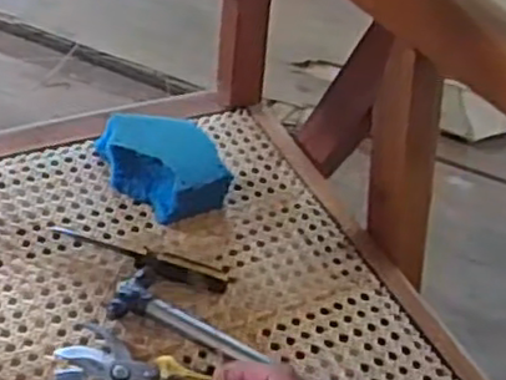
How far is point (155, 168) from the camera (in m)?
0.784
